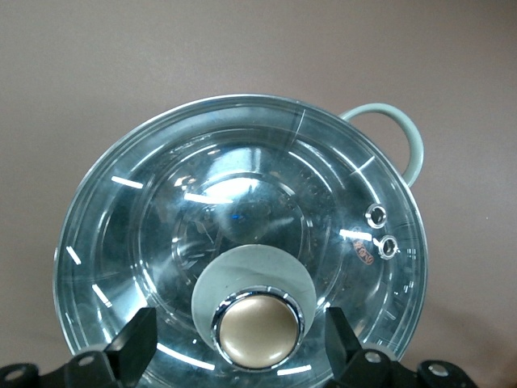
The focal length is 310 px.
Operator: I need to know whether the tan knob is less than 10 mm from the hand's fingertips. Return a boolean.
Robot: false
